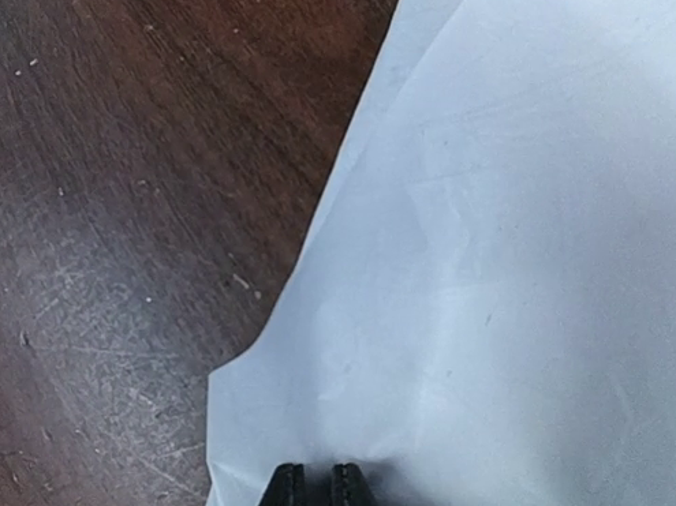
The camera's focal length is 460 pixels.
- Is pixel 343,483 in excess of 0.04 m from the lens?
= yes
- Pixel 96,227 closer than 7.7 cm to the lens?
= no
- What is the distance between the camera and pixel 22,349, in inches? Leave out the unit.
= 3.8
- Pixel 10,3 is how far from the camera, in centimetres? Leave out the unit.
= 10.8
